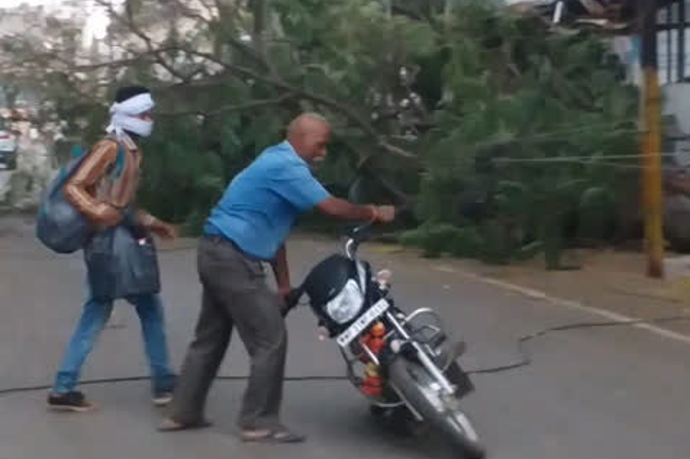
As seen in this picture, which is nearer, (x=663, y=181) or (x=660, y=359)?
(x=660, y=359)

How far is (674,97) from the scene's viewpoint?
64.2 feet

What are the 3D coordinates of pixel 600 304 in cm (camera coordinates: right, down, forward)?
(217, 64, 1327)

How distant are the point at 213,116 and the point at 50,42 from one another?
236cm

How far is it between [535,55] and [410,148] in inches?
81.6

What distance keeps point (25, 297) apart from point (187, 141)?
6670 mm

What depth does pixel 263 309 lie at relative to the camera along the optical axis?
7.77 m

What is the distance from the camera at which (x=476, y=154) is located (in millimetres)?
16074

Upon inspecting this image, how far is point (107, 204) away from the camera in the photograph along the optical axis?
8.44 meters

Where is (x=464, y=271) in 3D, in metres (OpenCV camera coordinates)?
(1.23, 0.43, 16.06)

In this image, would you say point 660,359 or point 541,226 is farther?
point 541,226

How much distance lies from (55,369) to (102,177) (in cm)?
218

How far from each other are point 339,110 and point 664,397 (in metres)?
10.2

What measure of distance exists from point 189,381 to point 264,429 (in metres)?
0.53

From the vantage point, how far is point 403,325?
25.4 ft

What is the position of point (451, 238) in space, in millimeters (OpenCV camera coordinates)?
(1154, 94, 16867)

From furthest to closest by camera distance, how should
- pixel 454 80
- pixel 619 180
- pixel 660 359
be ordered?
pixel 454 80 > pixel 619 180 > pixel 660 359

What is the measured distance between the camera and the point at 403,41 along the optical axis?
1932 cm

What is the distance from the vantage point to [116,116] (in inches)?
341

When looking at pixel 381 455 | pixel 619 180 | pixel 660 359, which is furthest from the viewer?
pixel 619 180

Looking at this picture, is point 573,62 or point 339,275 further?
point 573,62

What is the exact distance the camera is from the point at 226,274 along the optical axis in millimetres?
7803

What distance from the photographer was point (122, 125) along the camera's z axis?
8655 mm
